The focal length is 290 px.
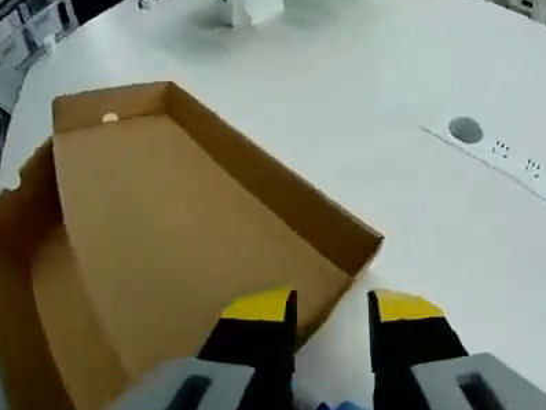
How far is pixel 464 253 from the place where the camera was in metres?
0.187

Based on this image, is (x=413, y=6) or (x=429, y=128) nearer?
(x=429, y=128)

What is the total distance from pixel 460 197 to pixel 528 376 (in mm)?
168

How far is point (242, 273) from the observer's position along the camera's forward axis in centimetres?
18.2

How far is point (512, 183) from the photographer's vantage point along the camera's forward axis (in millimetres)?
203

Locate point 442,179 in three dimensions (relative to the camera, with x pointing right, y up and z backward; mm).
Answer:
(149, 20, -226)

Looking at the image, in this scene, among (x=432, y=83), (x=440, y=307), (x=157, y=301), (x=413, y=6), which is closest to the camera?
(x=157, y=301)

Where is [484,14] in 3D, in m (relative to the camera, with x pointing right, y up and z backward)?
(0.445, 0.408, -0.399)

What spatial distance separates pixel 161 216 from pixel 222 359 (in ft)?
0.490

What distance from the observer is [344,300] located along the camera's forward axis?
0.638 ft

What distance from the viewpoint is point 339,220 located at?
0.599 ft

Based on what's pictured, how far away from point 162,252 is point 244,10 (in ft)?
1.548

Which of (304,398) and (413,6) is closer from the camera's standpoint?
(304,398)

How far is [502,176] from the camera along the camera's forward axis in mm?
210

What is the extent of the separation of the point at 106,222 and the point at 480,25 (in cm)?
65.2

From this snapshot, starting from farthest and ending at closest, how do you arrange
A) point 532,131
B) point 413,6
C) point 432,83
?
1. point 413,6
2. point 432,83
3. point 532,131

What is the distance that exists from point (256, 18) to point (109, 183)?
0.435 metres

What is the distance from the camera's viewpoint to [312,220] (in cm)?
20.0

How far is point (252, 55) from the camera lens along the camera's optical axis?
40.5 cm

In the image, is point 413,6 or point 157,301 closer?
point 157,301

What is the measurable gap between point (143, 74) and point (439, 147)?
1.596ft

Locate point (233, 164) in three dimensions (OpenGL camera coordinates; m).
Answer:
(-0.035, 0.034, -0.250)

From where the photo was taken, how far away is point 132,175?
0.227 m
